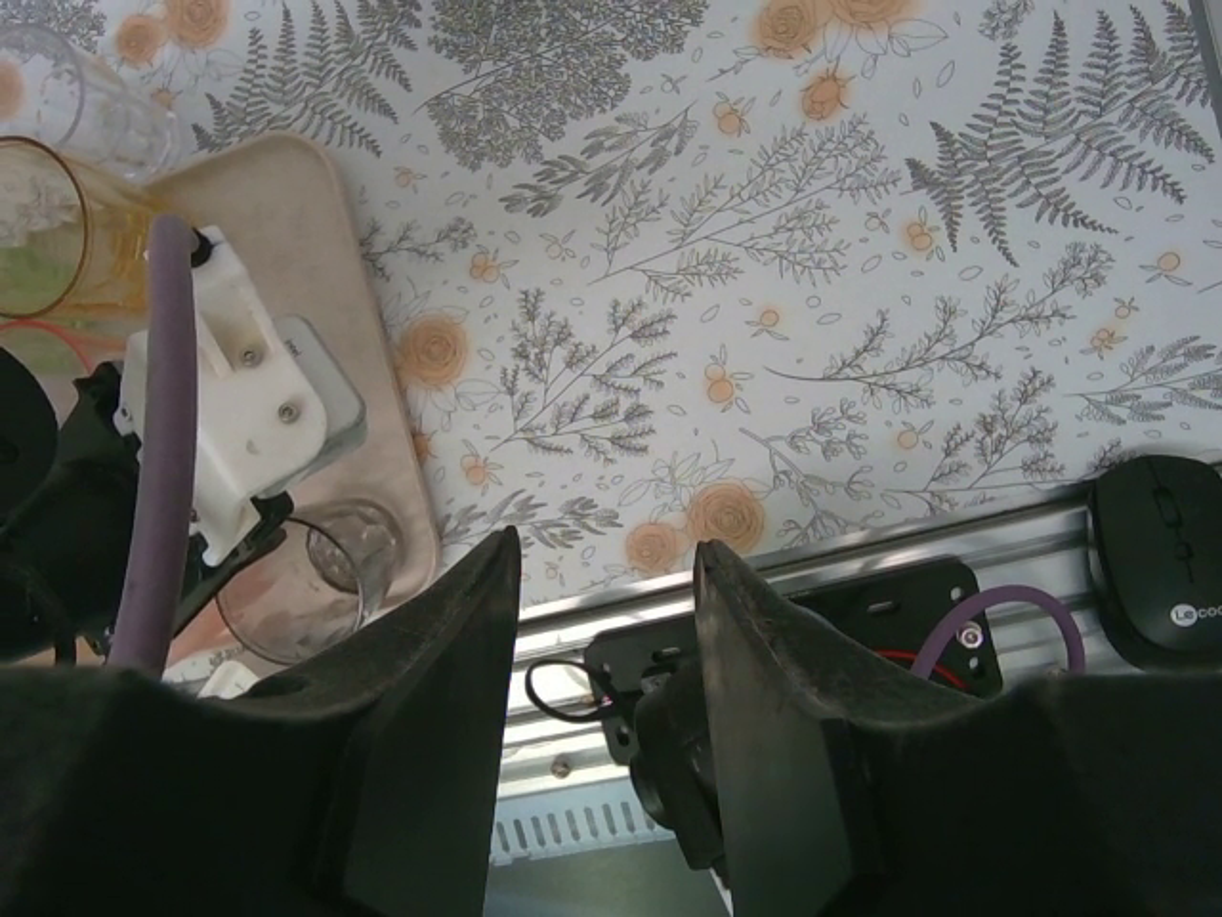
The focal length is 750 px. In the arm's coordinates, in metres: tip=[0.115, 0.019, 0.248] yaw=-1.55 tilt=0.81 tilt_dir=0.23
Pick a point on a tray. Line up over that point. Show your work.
Tray: at (273, 190)
Spot straight below the gripper: (715, 458)
Offset right in the picture ≈ -0.246 m
Offset up in the picture ≈ 0.145 m
Picture right, in the arm's axes = (cos(yaw), sin(yaw)) = (cos(-1.55), sin(-1.55)) = (0.021, -1.000)
Picture up, in the arm's axes = (-sin(yaw), cos(yaw)) = (1.000, 0.021)
Move = offset right × picture right + offset up × picture up = -0.246 × (0.021, -1.000) + 0.145 × (1.000, 0.021) = (0.140, 0.249) m
New position = tip + move = (0.115, 0.019) + (0.140, 0.249) = (0.255, 0.268) m
Length of the move = √(0.140² + 0.249²) = 0.286 m
Lined up to begin with (within 0.02 m)? 0.286 ≥ 0.02, so no
